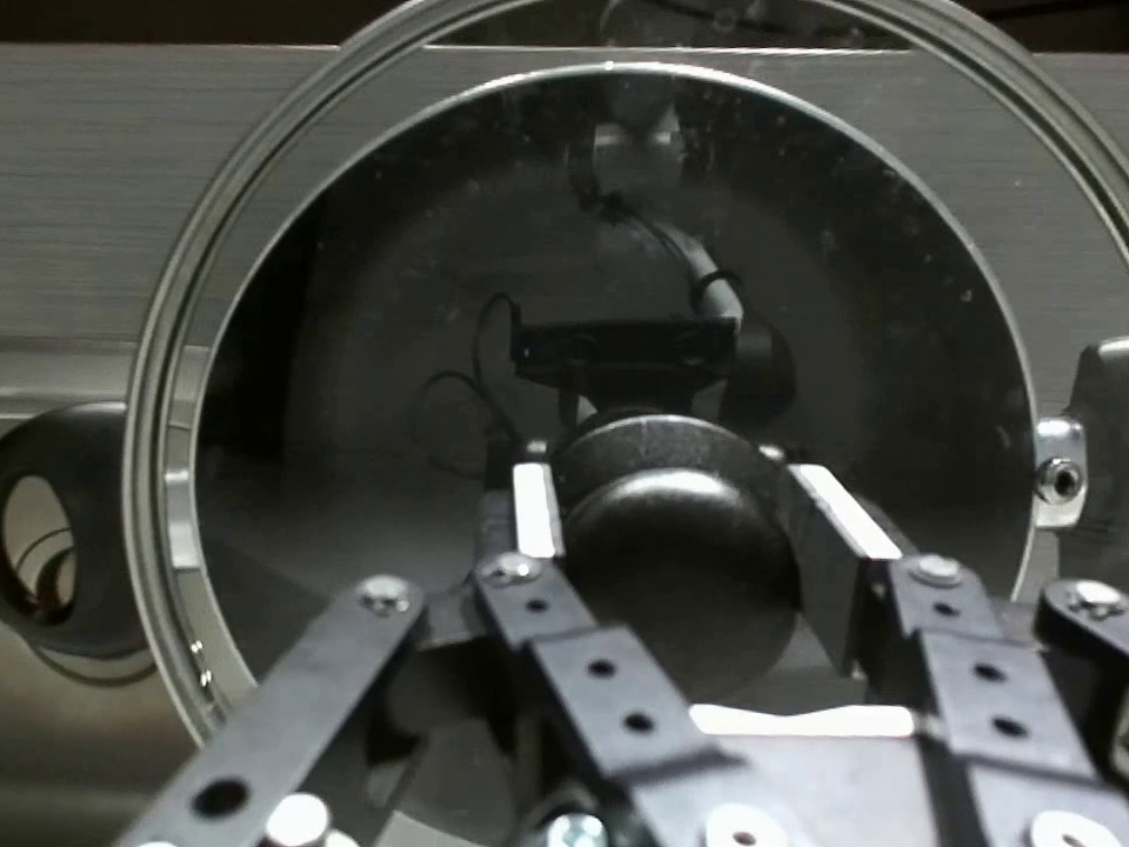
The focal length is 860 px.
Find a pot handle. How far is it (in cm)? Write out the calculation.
Position in the image: (64, 445)
Endpoints: (37, 416), (58, 652)
Span in the image = √((58 - 37)² + (652 - 416)²) = 237 px
Physical span ≈ 7.7 cm
Depth = focal length × physical span / span in the image = 860 × 7.7 / 237 = 27.9 cm
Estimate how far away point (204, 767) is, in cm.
8.7
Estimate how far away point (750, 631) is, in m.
0.160
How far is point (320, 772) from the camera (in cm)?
8.8
